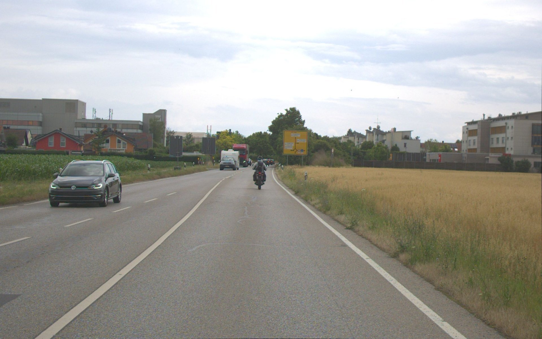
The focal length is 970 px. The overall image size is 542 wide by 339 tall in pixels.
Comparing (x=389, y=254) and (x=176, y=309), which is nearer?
(x=176, y=309)

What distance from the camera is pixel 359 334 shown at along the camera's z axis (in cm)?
893

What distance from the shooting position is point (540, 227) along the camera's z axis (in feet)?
50.2

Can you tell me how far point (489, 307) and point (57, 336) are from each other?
14.7 feet

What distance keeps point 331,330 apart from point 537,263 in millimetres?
4186

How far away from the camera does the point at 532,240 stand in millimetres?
14423

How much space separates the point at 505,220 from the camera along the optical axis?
17325 millimetres

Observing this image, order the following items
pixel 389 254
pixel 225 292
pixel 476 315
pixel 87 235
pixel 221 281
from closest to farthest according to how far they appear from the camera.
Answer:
pixel 476 315, pixel 225 292, pixel 221 281, pixel 389 254, pixel 87 235

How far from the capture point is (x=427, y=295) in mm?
11672

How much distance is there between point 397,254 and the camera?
16571 millimetres

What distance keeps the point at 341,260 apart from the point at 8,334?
26.3 feet

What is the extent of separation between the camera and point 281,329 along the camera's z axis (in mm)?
9005

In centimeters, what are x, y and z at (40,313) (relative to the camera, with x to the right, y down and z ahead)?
(-228, 146, 965)

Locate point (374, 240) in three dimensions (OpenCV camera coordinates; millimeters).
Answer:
(2158, 1527, 19884)

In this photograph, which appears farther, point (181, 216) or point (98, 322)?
point (181, 216)

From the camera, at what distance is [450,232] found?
17734 millimetres

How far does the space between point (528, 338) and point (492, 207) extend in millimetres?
11510

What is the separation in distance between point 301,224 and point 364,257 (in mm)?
8900

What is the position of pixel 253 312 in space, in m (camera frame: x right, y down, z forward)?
(-0.16, 1.50, 10.02)

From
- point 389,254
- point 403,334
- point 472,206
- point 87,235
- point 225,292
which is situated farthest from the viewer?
point 472,206

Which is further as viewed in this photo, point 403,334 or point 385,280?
point 385,280

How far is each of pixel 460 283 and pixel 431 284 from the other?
0.58 meters

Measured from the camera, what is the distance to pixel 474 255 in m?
14.3
